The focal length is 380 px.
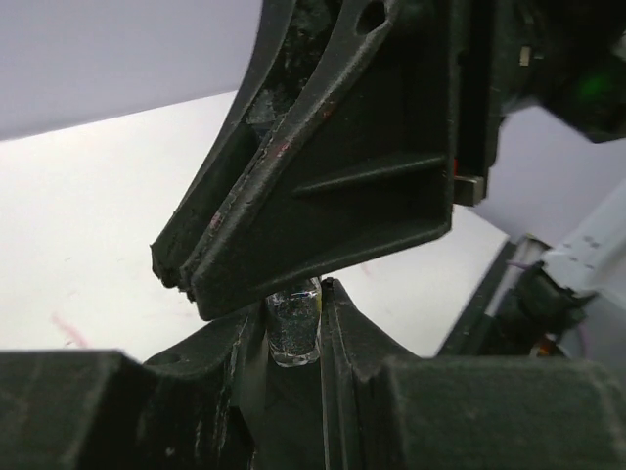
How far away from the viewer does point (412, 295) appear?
60.2 centimetres

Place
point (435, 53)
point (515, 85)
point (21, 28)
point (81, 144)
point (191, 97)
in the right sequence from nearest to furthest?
point (435, 53) < point (515, 85) < point (21, 28) < point (81, 144) < point (191, 97)

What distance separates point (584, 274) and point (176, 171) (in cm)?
61.8

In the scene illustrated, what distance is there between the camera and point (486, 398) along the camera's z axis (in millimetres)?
33

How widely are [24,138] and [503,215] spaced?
913 millimetres

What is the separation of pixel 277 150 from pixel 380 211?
0.133ft

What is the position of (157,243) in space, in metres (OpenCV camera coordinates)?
(-0.042, 0.001, 0.102)

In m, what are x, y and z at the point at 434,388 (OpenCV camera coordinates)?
(0.011, 0.013, 0.034)

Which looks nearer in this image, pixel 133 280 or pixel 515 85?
pixel 515 85

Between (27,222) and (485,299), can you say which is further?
(485,299)

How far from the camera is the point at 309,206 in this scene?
0.099m

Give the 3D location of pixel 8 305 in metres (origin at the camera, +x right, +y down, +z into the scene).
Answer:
(-0.341, 0.073, 0.420)

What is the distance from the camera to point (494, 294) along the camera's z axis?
0.658 m

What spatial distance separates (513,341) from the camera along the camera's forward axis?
1.842 ft

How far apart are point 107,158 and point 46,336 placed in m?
0.337

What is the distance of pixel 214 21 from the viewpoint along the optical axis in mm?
786

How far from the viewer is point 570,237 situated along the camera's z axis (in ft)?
1.517

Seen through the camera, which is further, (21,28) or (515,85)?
(21,28)

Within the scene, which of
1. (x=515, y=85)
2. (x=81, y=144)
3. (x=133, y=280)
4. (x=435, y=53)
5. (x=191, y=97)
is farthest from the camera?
(x=191, y=97)

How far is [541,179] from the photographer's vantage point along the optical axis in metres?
0.751

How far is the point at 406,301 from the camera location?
590 millimetres

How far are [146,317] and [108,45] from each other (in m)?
0.492

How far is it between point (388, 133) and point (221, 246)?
0.193 feet
